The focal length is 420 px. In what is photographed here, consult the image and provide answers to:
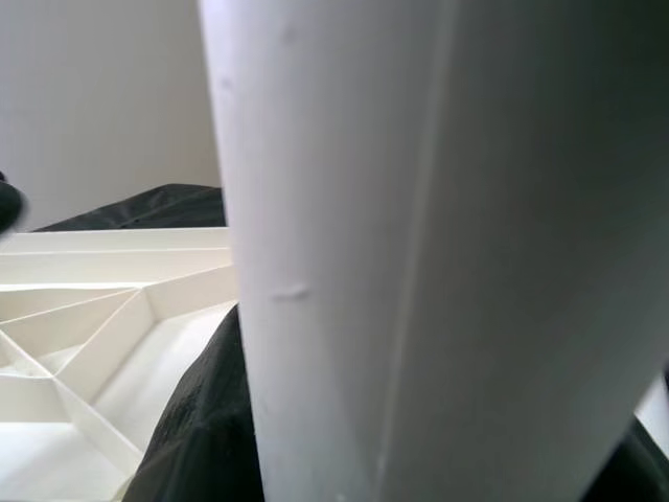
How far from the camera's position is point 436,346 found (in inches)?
2.10

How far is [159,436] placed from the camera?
0.214 feet

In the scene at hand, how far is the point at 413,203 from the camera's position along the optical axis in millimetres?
47

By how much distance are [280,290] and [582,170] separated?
3.9 centimetres

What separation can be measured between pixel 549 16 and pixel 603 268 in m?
0.030

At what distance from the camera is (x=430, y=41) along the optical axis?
1.63 inches

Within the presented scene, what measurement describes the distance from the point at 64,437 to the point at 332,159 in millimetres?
302

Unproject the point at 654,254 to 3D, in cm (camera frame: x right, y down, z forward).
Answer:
(4.0, 0.1, 5.2)

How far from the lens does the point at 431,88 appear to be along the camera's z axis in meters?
0.043

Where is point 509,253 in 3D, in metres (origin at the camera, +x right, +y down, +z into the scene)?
(0.020, 0.001, 0.049)

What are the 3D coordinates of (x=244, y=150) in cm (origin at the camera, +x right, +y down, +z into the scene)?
(-1.1, -1.2, 5.2)

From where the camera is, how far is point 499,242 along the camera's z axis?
4.8 centimetres

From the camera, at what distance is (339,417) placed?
0.194 ft

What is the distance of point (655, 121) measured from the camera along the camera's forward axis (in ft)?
0.147

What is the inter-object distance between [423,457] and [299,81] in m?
0.053

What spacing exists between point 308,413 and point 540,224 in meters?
0.040

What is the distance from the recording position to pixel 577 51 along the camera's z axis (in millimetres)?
42
